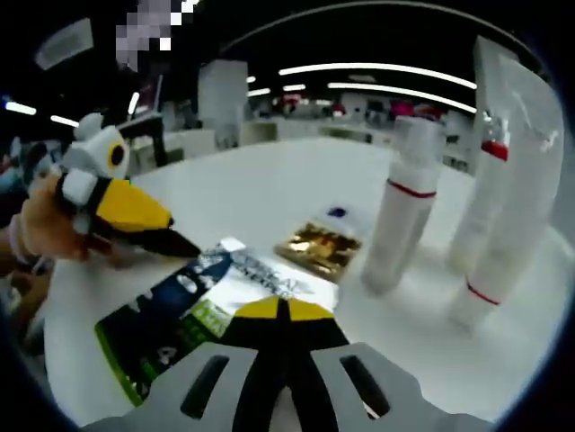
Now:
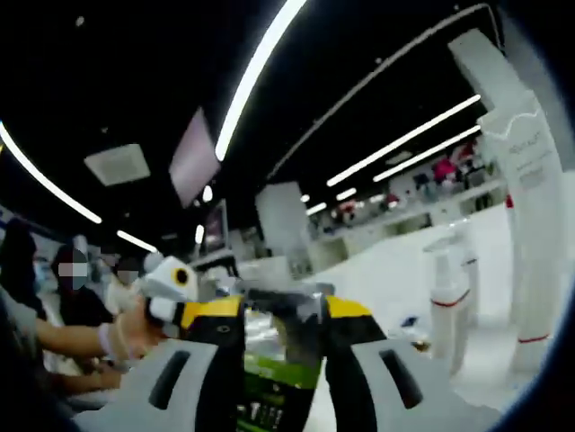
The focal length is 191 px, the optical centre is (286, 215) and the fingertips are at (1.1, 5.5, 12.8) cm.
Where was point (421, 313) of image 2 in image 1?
[355, 208]
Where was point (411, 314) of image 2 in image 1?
[342, 206]
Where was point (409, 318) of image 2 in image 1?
[338, 208]
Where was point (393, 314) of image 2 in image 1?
[319, 203]
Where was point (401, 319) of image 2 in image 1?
[327, 207]
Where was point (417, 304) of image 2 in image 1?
[352, 199]
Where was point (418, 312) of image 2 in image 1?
[351, 206]
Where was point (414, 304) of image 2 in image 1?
[348, 199]
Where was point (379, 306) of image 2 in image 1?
[304, 192]
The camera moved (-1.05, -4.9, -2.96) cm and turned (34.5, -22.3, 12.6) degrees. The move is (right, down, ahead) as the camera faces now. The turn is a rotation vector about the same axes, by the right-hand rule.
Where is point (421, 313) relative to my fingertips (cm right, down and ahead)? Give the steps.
Same point in image 1: (355, 208)
Lens distortion: too large to triangulate
Estimated depth ≈ 19.7 cm
Right of the camera ≈ 19.6 cm
Down from the camera ≈ 14.2 cm
From the fingertips = (right, down, depth) - fingertips = (19.6, 14.2, 19.7) - (1.1, 5.5, 12.8) = (18.5, 8.7, 6.9) cm
Between the fingers? no
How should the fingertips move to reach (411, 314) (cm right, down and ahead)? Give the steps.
Same point in image 1: (342, 206)
Lens distortion: too large to triangulate
Estimated depth ≈ 21.0 cm
Right of the camera ≈ 18.7 cm
Down from the camera ≈ 14.7 cm
From the fingertips = (right, down, depth) - fingertips = (18.7, 14.7, 21.0) - (1.1, 5.5, 12.8) = (17.6, 9.2, 8.2) cm
Between the fingers? no
